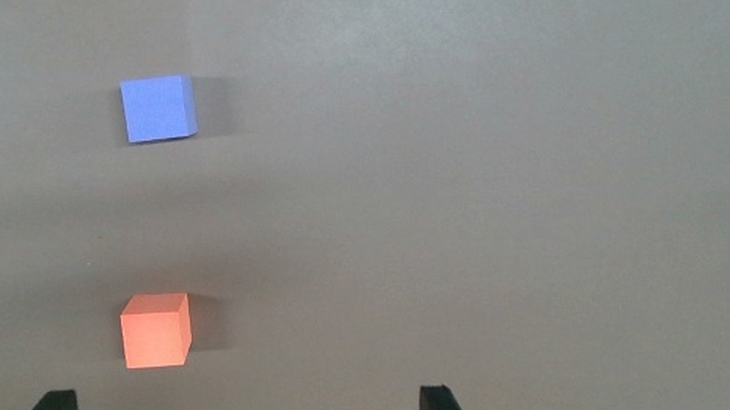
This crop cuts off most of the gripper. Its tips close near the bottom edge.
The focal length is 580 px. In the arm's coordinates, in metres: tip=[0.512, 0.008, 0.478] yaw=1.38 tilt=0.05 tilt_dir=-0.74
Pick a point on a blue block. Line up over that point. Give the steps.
Blue block: pixel (159, 102)
Spot straight below the gripper: (284, 172)
Offset right in the image ≈ -0.120 m
Offset up in the image ≈ 0.079 m
Image right, in the arm's axes = (cos(yaw), sin(yaw)) = (cos(1.38), sin(1.38)) = (0.190, 0.982)
Image up, in the arm's axes = (-sin(yaw), cos(yaw)) = (-0.982, 0.190)
Move = offset right · image right + offset up · image up = -0.120 · (0.190, 0.982) + 0.079 · (-0.982, 0.190) = (-0.100, -0.103) m
New position = tip + move = (0.512, 0.008) + (-0.100, -0.103) = (0.412, -0.095) m
Distance to move = √((-0.100)² + (-0.103)²) = 0.144 m
Lined up already (within 0.02 m)? 0.144 ≥ 0.02, so no
